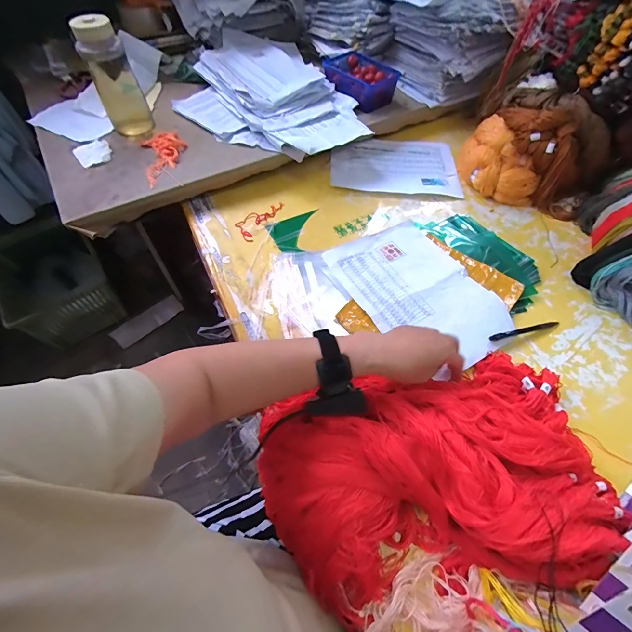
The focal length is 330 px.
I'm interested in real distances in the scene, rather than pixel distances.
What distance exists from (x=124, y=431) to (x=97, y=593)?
0.087 meters

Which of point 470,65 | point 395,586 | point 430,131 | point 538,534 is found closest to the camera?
point 538,534

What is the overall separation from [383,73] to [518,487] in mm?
863

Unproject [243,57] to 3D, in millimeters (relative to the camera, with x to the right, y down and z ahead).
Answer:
(-186, -664, 849)

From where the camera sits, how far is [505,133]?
2.242 ft

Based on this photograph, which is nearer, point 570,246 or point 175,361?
point 175,361

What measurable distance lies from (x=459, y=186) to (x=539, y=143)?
6.21 inches

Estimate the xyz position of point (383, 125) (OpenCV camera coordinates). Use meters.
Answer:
(0.166, -0.467, 0.813)

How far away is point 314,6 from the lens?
953 millimetres

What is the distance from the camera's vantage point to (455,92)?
0.817 meters

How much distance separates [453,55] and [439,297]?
2.045 ft

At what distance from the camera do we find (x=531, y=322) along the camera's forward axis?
1.775ft

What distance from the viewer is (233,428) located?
3.471 feet

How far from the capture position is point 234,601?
7.99 inches

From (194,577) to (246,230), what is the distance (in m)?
0.552

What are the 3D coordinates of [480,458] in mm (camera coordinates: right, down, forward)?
(172, 150, 346)

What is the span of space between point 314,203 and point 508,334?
437mm

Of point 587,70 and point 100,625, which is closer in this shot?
point 100,625

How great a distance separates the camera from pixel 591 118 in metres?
0.618

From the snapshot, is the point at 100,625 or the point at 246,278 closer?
the point at 100,625

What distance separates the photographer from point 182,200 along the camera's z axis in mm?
648

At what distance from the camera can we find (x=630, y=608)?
23.2 centimetres

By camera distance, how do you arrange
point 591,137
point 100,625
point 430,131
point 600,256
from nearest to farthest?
point 100,625 < point 600,256 < point 591,137 < point 430,131
